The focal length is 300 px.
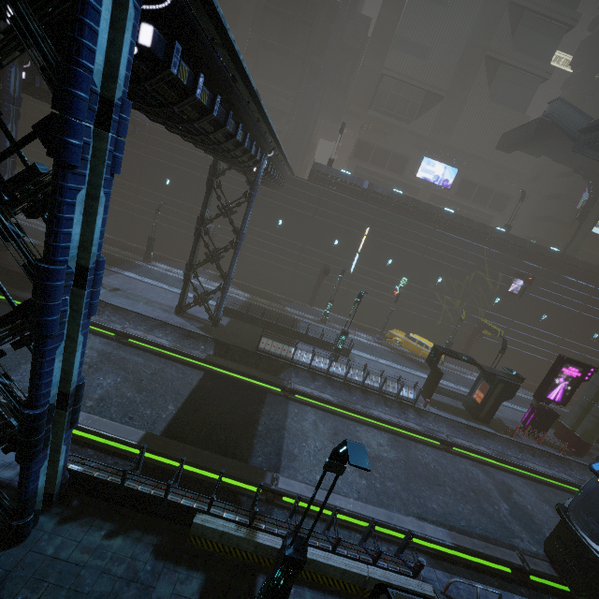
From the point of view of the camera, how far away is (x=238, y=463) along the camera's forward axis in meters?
11.2

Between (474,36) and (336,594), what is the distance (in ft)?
183

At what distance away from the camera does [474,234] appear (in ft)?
101

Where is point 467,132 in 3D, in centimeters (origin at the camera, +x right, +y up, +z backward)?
(2316, 2303, -4128)

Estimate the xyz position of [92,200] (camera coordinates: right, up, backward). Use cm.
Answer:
(-382, 182, -551)

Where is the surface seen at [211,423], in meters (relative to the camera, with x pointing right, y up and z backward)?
(-4.01, -5.62, -13.57)

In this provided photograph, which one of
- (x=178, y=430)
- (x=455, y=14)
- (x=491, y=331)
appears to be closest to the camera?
(x=178, y=430)

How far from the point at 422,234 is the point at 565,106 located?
14.6 meters

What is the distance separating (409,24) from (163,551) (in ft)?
180

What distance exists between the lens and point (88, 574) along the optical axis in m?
6.70

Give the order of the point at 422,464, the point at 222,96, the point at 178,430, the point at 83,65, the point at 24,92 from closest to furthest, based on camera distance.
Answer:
the point at 83,65
the point at 222,96
the point at 178,430
the point at 422,464
the point at 24,92

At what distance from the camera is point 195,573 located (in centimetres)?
737

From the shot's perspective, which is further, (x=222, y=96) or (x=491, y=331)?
(x=491, y=331)

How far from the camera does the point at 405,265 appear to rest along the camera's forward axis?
31.6 metres

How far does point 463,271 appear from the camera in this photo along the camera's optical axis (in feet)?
103

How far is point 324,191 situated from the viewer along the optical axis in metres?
29.9

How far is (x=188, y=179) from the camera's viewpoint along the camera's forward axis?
30281 mm

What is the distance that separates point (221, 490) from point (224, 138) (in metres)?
12.8

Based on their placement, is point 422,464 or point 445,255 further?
point 445,255

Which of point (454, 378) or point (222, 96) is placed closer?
point (222, 96)

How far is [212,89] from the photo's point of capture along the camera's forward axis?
867 cm

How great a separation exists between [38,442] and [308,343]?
58.3 feet

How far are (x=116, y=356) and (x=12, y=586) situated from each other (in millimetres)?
10676
